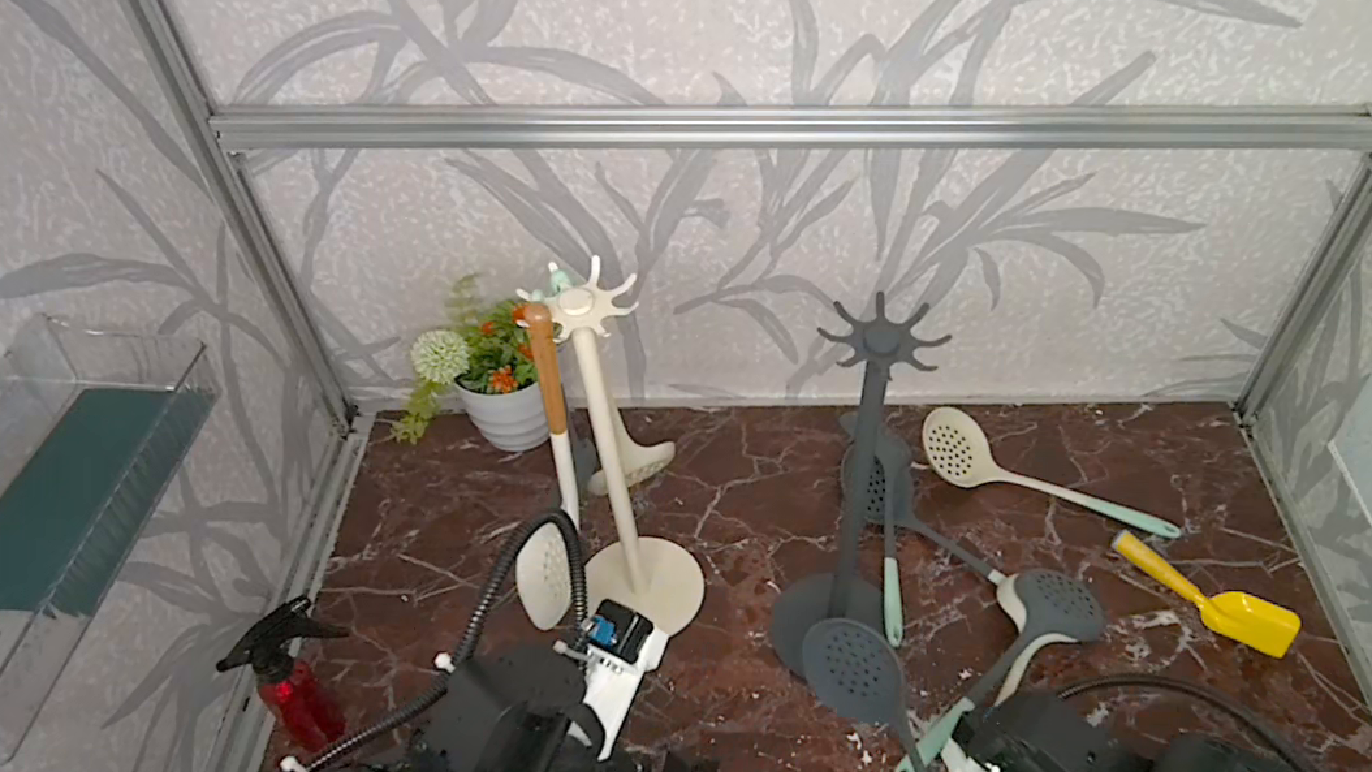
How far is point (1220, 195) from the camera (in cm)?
105.3
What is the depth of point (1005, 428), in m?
1.215
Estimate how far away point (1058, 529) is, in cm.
111.0
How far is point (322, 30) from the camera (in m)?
0.901
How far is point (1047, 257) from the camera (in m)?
1.116
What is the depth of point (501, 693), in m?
0.486
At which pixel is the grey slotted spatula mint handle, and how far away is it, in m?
(884, 458), 1.114 m
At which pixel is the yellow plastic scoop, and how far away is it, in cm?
(1246, 621), 101.3 cm
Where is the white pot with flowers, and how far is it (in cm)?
(478, 357), 107.8 cm
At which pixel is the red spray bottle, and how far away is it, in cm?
(296, 702), 88.3 cm
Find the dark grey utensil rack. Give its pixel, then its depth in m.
(881, 339), 0.720 m
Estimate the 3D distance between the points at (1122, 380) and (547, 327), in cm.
83.1
